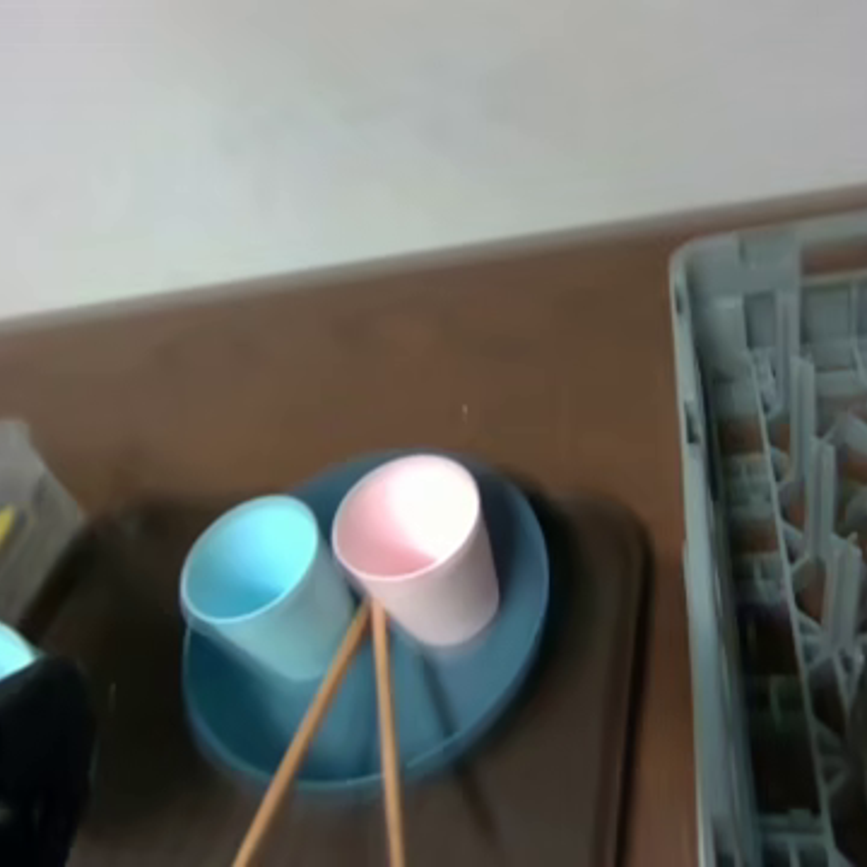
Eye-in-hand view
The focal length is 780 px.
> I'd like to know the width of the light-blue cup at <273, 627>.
About 9.1 centimetres across.
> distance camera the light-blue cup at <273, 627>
The depth is 37.6 centimetres.
